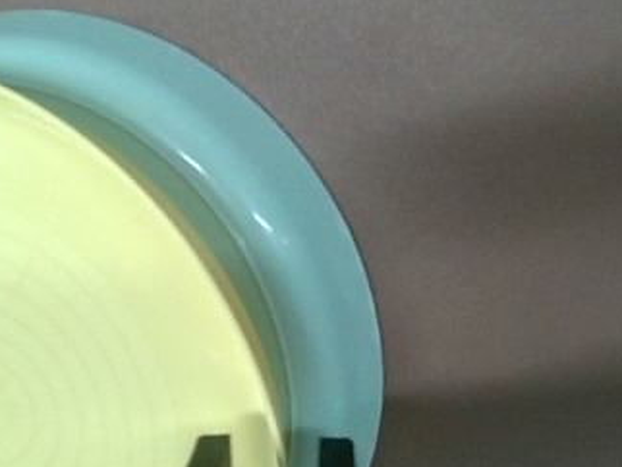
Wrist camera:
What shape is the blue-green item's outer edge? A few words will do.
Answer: Round, a smooth curve
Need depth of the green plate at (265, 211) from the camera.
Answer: 17 cm.
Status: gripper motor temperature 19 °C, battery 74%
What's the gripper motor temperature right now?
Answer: The gripper motor temperature is 19 °C.
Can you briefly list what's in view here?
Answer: Yellow plate, blue-green dish, brownish-grey surface, dark gripper tips
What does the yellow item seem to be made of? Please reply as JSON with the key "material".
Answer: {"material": "plastic or glazed ceramic"}
